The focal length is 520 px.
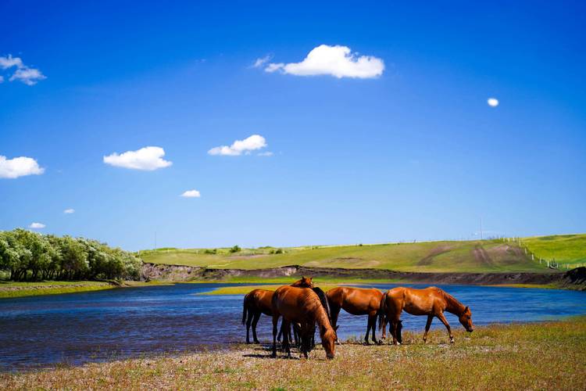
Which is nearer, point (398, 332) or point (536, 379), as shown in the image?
point (536, 379)

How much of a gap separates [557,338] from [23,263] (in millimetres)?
77558

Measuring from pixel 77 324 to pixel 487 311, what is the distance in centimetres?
3117

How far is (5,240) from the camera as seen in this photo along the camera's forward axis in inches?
2992

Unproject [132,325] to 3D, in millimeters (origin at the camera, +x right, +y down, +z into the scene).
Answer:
(-10310, 8353, 33281)

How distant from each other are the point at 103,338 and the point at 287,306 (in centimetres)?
1234

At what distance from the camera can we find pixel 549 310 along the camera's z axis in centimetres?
4241

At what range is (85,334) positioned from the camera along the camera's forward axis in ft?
94.6

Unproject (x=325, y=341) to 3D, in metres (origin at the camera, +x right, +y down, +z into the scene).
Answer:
(1.13, 5.08, 18.08)

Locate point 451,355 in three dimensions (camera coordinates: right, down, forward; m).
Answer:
(5.67, 5.73, 18.58)

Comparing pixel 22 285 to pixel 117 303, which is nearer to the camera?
pixel 117 303

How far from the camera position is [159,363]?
18.0 m

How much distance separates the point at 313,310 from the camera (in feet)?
61.5

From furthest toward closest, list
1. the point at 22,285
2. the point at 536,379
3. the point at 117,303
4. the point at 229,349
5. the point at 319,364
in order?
1. the point at 22,285
2. the point at 117,303
3. the point at 229,349
4. the point at 319,364
5. the point at 536,379

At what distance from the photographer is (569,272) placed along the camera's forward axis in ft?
262

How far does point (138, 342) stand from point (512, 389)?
17.9 meters

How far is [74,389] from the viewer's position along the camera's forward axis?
13.9 metres

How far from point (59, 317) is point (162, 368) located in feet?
87.1

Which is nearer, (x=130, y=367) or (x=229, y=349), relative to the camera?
(x=130, y=367)

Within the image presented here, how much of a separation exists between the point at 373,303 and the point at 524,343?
21.0 feet

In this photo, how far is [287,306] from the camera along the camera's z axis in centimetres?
1956

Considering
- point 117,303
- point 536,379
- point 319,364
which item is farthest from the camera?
point 117,303

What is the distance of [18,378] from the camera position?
15.6 m
